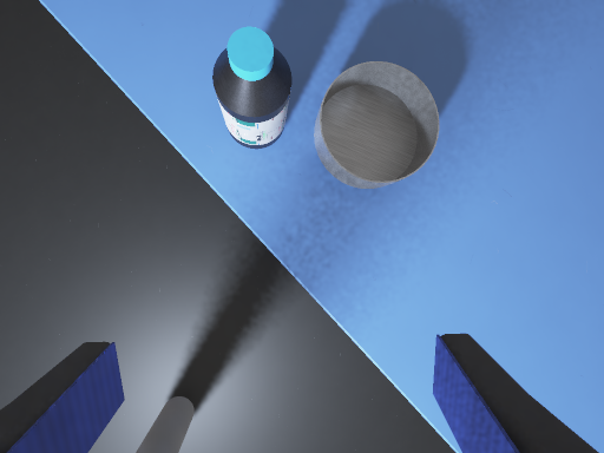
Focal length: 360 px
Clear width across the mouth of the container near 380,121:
11.2 cm
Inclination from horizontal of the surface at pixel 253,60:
0 degrees
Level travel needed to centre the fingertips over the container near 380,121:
18.0 cm
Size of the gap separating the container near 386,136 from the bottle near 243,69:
3.0 cm
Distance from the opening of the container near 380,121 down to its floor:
4.4 cm
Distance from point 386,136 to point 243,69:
19.5 cm
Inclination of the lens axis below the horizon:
84 degrees
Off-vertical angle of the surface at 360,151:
90 degrees
